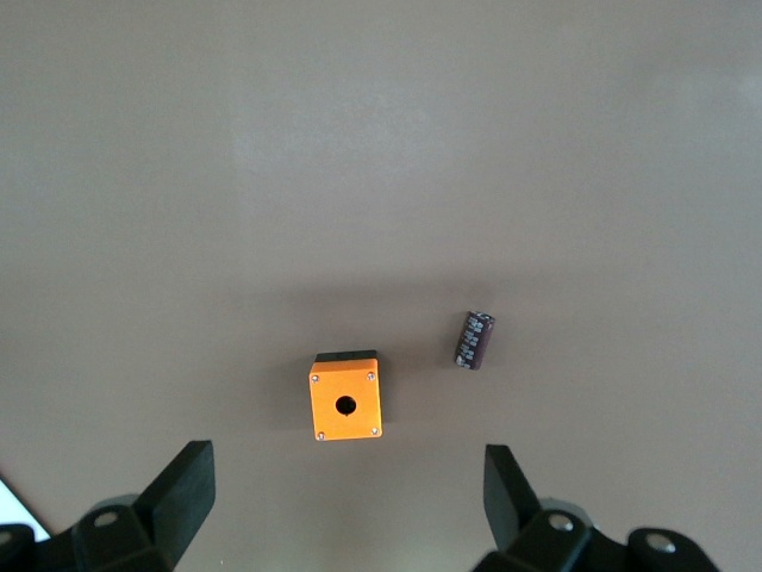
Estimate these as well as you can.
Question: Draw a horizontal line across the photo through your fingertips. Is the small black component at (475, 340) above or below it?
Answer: above

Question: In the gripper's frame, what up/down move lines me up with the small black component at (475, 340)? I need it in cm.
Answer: 3.9 down

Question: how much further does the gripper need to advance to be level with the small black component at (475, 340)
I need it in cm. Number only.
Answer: 34.7

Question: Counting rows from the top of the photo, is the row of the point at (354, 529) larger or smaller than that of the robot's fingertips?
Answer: larger

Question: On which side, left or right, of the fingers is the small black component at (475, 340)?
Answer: right

